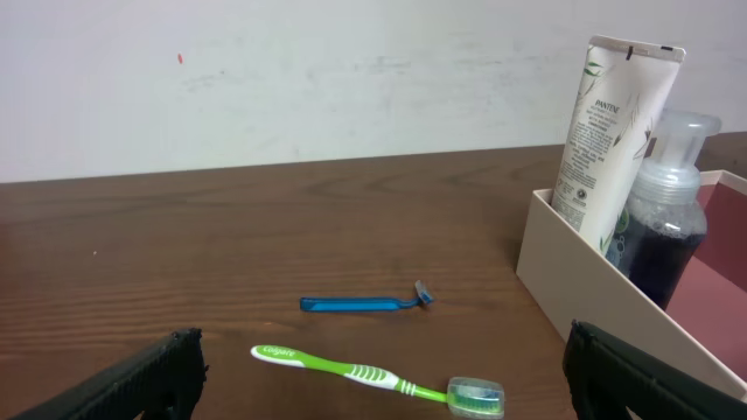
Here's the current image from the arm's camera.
Reading the photo as a north-up map, which of the tube at [632, 69] or the toothbrush at [473, 397] would you reach first when walking in from its southern edge?
Answer:
the toothbrush
After mirroring the image left-to-right, on which side of the gripper, right or left, would the toothbrush at [473, 397] sit?
Answer:
left
Starting at the tube at [632, 69] in the picture, which horizontal direction leads away from the toothbrush at [473, 397], right or left?
Answer:
right
Sweeping a ruler's edge top-to-bottom across the picture, which object does it meet first, the tube at [632, 69] or the toothbrush at [473, 397]?
Answer:
the tube
